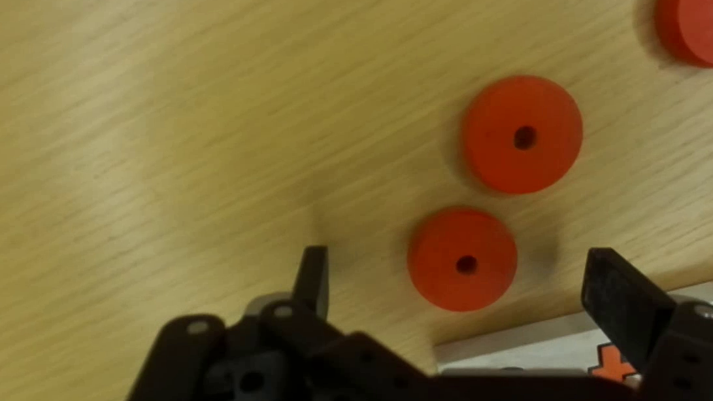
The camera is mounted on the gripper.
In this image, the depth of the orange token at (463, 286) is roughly 161mm.
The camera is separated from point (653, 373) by 86mm.
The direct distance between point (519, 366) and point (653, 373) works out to 90mm.
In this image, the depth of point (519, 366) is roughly 171mm.
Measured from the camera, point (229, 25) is 143mm away.
